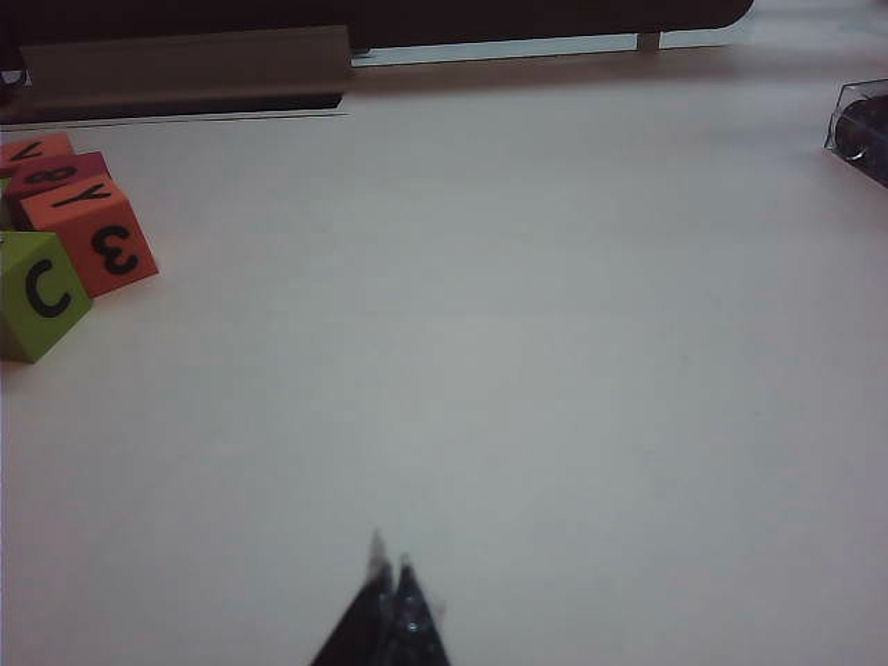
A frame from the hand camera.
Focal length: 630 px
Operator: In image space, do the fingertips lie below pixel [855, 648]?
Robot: No.
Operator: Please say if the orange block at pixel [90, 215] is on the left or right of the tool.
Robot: Left, judging by the image.
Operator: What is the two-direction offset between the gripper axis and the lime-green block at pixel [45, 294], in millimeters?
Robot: Go 210 millimeters left and 76 millimeters down.
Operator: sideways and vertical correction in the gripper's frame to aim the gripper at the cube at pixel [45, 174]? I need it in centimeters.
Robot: Move the gripper 25.8 centimeters left and 4.4 centimeters down.
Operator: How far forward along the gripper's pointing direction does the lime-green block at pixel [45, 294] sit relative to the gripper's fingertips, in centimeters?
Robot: Estimated 22.8 centimeters.
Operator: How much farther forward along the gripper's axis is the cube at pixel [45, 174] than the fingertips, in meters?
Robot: 0.329 meters forward.
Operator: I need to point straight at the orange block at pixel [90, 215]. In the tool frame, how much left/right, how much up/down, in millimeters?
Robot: It's 199 millimeters left and 49 millimeters down.
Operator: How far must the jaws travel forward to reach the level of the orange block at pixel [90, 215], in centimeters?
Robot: Roughly 27.0 centimeters.
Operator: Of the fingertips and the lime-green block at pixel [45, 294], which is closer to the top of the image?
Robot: The lime-green block at pixel [45, 294] is nearer the top of the image than the fingertips.
